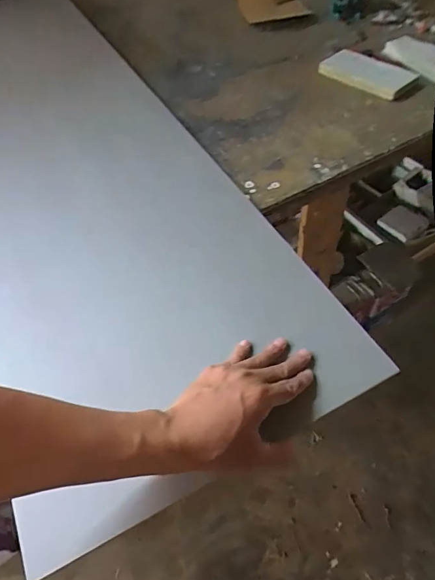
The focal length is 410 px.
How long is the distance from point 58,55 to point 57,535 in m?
1.006

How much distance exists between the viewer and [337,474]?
1124 mm

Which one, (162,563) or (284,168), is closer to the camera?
(284,168)

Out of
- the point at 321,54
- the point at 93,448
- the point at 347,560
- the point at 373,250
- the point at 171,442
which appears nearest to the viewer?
the point at 93,448

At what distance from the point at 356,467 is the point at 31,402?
1.062m

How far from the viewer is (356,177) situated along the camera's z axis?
2.187 ft

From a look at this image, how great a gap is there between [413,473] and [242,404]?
99.7 centimetres

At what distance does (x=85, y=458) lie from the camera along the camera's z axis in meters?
0.299

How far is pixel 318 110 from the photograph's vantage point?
0.751 meters

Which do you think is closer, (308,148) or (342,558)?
(308,148)

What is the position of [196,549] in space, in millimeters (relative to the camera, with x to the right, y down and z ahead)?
(-54, 665, 1054)

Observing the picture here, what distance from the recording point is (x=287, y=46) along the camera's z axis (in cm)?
93.7

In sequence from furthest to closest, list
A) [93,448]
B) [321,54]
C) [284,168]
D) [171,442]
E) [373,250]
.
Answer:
1. [373,250]
2. [321,54]
3. [284,168]
4. [171,442]
5. [93,448]

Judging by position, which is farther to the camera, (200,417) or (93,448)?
(200,417)

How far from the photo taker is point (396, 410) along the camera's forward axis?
3.946ft

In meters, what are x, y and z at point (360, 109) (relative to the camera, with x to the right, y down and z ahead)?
(0.257, -0.324, 0.741)

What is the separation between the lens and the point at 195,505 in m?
1.108

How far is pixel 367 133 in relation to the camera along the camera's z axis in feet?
2.293

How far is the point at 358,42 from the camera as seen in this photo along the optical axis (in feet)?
2.895

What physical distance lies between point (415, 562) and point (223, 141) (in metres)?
1.072

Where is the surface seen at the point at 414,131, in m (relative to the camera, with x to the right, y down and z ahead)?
(0.316, -0.255, 0.663)

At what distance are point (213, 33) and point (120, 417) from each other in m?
1.156

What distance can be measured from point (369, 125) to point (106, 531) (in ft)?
2.306
